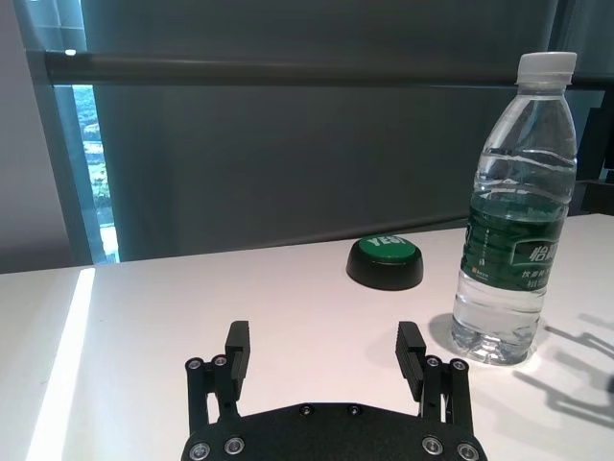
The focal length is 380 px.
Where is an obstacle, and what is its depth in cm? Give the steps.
Position in the image: (513, 221)
Edges: (484, 362), (553, 53)
Span in pixels = √((553 − 484)² + (362 − 53)²) = 317 px
Real span ≈ 21.6 cm
Distance = focal length × real span / span in pixels = 380 × 21.6 / 317 = 25.9 cm
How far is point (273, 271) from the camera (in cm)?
43.2
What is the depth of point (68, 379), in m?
0.268
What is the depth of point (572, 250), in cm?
49.4
